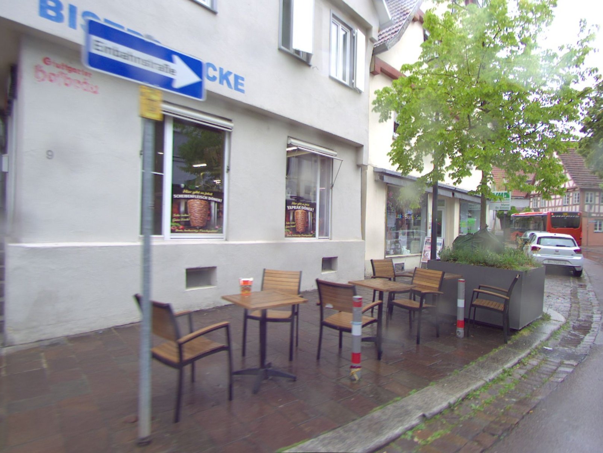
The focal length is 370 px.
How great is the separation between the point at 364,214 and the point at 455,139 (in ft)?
14.4

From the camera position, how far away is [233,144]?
21.7 feet

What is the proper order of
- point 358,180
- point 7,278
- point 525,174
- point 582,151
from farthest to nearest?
point 582,151 > point 358,180 > point 525,174 > point 7,278

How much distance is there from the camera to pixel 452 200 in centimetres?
1495

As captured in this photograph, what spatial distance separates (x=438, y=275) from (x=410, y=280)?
1.40 ft

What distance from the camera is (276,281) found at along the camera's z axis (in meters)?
4.55

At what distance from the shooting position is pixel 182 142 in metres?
2.71

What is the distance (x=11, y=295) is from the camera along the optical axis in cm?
431

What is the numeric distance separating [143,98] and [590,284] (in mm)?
12142

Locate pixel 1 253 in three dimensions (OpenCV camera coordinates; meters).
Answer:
(-3.64, 0.31, 4.69)

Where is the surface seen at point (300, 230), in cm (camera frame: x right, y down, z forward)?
(-3, 9, 818)

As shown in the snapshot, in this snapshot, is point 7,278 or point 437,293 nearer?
point 7,278

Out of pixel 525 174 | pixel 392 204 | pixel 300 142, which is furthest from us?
pixel 392 204

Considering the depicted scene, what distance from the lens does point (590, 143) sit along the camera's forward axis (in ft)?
69.5

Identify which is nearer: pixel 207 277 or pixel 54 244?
pixel 54 244

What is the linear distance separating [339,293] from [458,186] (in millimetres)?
8375

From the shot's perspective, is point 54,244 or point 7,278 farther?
point 54,244

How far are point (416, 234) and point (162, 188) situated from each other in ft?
38.9

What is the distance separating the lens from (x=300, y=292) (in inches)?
308

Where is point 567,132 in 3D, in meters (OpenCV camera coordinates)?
(4.43, -1.50, 5.99)

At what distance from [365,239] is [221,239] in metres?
5.13

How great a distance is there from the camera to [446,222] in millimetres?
15074

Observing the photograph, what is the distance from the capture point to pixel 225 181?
6.62 metres
